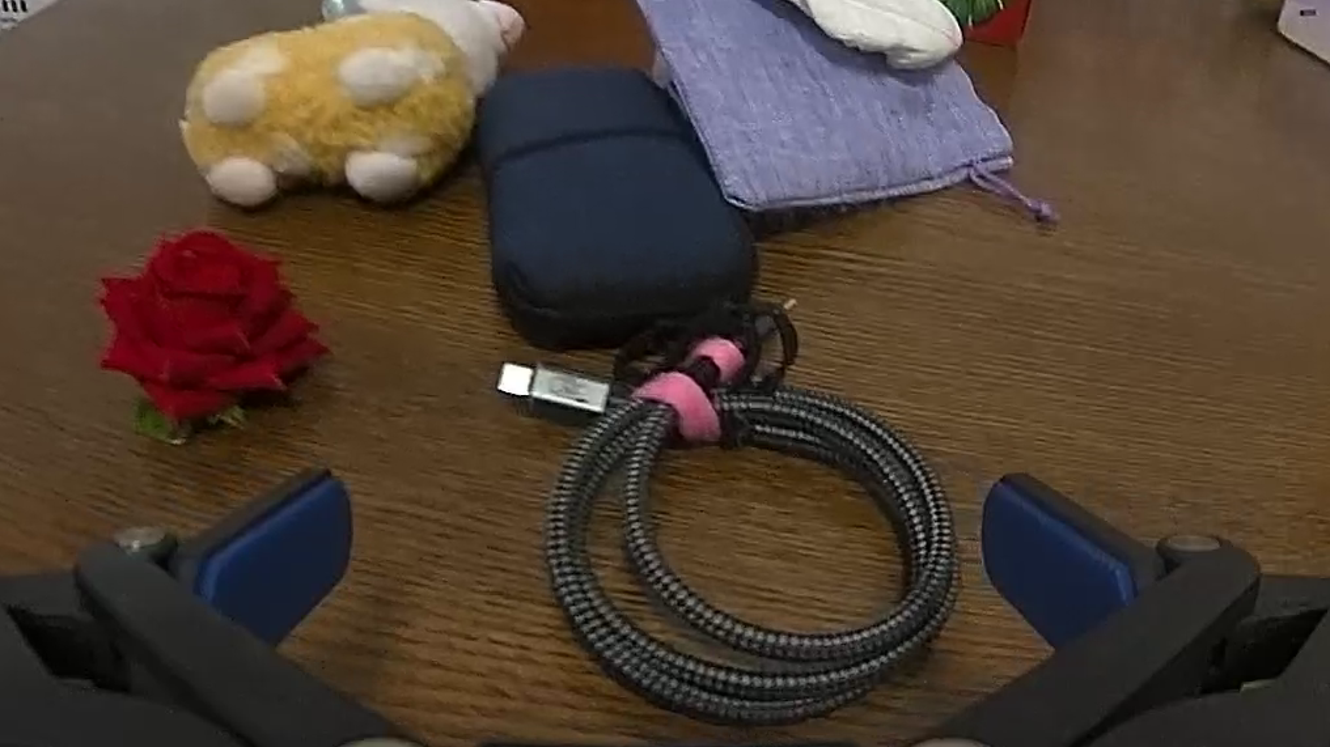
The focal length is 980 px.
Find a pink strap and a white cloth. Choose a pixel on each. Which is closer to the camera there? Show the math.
Pink strap: pixel (670, 390), depth ≈ 22.9 cm
White cloth: pixel (852, 0), depth ≈ 34.8 cm
Depths: 22.9 < 34.8
Closer to the camera: pink strap
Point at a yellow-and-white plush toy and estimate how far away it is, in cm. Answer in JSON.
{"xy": [365, 101], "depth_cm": 29.6}
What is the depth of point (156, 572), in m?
0.08
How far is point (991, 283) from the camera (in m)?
0.31
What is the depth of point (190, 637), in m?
0.07
